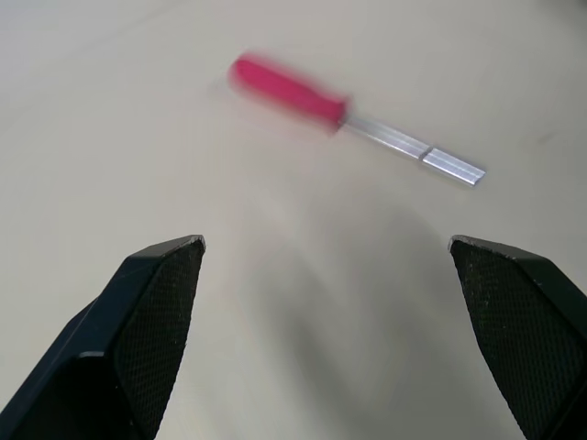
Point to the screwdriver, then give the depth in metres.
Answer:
(348, 115), 0.229 metres

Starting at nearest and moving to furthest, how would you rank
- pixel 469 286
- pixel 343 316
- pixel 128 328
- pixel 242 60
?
pixel 128 328
pixel 469 286
pixel 343 316
pixel 242 60

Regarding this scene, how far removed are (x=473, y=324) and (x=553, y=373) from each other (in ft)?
0.09

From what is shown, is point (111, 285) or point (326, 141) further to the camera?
point (326, 141)

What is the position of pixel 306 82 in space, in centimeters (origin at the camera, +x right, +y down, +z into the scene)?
(0.9, -8.5, 22.8)

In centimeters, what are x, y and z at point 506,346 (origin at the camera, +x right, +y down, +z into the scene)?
(4.4, 2.6, 7.4)

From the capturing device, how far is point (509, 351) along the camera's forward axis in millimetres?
73

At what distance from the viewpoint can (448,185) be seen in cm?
19.9

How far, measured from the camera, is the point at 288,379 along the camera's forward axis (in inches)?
6.02

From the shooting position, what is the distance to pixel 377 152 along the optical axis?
0.21 meters

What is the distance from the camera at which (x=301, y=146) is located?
22.3cm

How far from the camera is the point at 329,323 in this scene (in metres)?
0.17

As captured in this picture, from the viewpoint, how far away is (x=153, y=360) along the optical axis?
66 mm

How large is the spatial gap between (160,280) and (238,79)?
198mm

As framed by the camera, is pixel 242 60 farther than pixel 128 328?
Yes

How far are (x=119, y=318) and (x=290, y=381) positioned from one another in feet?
0.36

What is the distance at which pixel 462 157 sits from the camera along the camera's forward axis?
8.16 inches

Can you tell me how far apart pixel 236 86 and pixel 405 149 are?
0.13 metres
